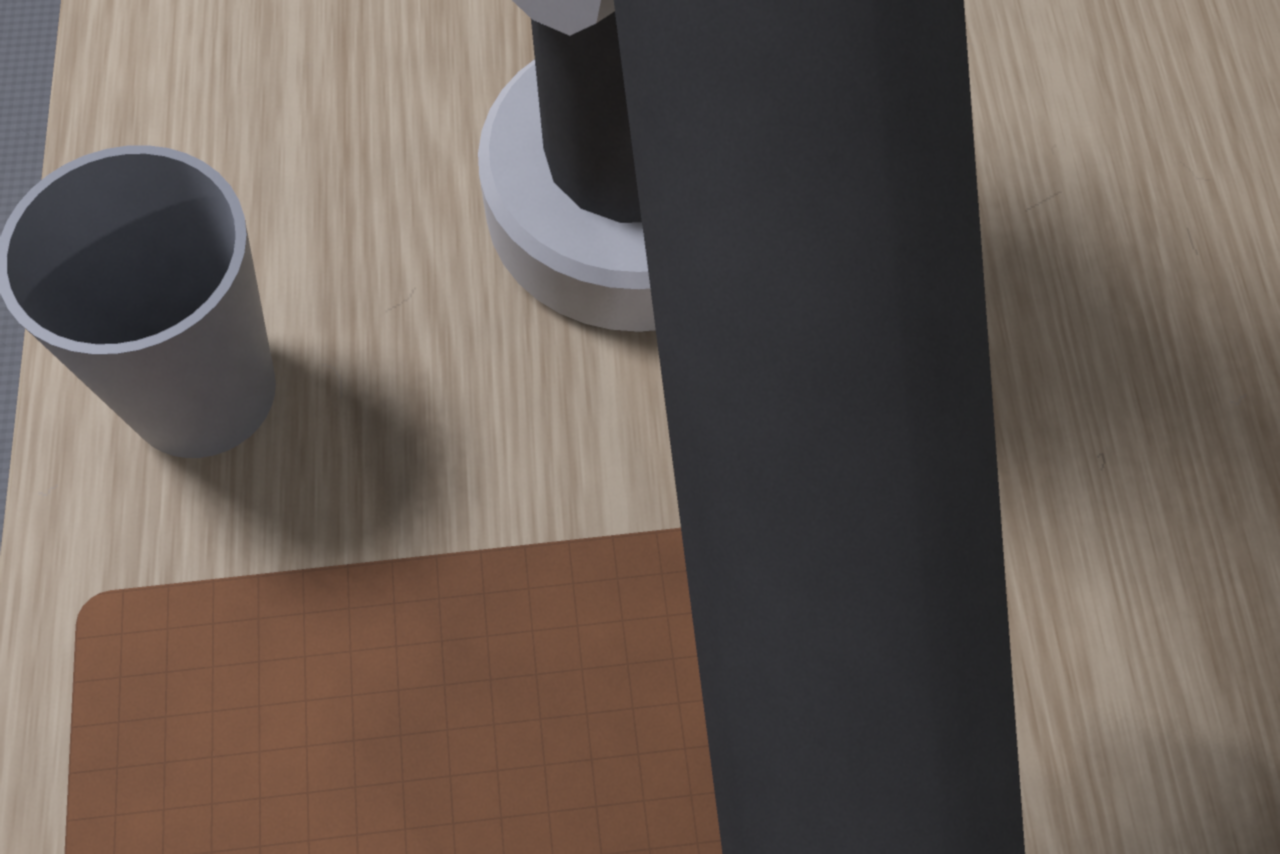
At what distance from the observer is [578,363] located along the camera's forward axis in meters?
0.517

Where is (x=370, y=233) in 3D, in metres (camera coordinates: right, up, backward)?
(-0.095, 0.068, -0.540)

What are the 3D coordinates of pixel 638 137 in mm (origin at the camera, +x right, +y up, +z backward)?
(0, 53, -280)

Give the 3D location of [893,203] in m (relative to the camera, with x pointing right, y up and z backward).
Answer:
(0.043, 0.038, -0.261)

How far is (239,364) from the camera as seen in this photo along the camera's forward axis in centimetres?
46.2

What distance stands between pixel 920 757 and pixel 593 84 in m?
0.233

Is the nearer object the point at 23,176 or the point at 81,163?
the point at 81,163

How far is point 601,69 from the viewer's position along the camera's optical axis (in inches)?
17.11

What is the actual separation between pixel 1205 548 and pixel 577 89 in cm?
24.3

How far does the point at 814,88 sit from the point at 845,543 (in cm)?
8.0

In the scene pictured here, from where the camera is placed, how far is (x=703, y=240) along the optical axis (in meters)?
0.269

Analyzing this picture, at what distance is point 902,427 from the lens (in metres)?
0.271

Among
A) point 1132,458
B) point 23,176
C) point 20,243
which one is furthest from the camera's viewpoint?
point 23,176

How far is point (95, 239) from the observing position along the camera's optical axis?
0.468 m

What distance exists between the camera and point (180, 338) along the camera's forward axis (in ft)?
1.388

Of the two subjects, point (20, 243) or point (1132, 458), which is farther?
point (1132, 458)

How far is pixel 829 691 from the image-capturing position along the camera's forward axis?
0.283 meters

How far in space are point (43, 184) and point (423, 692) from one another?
0.185 meters

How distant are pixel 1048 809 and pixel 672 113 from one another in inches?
10.72

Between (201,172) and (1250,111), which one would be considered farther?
(1250,111)

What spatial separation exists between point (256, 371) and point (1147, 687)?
0.290 meters

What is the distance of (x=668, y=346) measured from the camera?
28.8 cm

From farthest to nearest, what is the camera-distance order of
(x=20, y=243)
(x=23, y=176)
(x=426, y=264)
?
(x=23, y=176)
(x=426, y=264)
(x=20, y=243)
